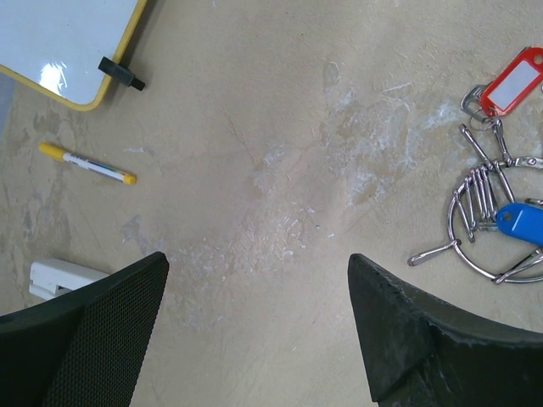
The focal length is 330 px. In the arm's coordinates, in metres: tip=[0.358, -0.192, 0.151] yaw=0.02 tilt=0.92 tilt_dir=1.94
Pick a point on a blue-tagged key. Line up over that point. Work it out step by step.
Blue-tagged key: pixel (519, 220)
Going straight down, the gripper lands at: (329, 238)
Offset right in the picture: about 0.126 m
Offset up in the picture: about 0.017 m
Picture right, in the arm's axes = (cos(yaw), sin(yaw)) = (cos(0.02), sin(0.02)) = (1.000, 0.020)
Picture up, in the arm's axes = (-sin(yaw), cos(yaw)) = (-0.020, 1.000)
Move = offset right * picture right + offset up * picture up = 0.126 * (1.000, 0.020) + 0.017 * (-0.020, 1.000) = (0.126, 0.020) m
New position = tip + move = (0.358, -0.192) + (0.126, 0.020) = (0.484, -0.172) m
Distance to move = sqrt(0.126^2 + 0.020^2) = 0.128 m
Lined up to begin with (within 0.02 m)? 0.128 >= 0.02, so no
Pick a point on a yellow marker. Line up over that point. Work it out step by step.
Yellow marker: pixel (49, 150)
Going straight down, the gripper lands at: (329, 238)
Offset right in the picture: about -0.319 m
Offset up in the picture: about 0.089 m
Picture right, in the arm's axes = (cos(yaw), sin(yaw)) = (cos(0.02), sin(0.02)) = (1.000, 0.020)
Picture up, in the arm's axes = (-sin(yaw), cos(yaw)) = (-0.020, 1.000)
Move = offset right * picture right + offset up * picture up = -0.319 * (1.000, 0.020) + 0.089 * (-0.020, 1.000) = (-0.321, 0.083) m
New position = tip + move = (0.358, -0.192) + (-0.321, 0.083) = (0.037, -0.109) m
Distance to move = sqrt((-0.321)^2 + 0.083^2) = 0.332 m
Lined up to begin with (within 0.02 m)? 0.332 >= 0.02, so no
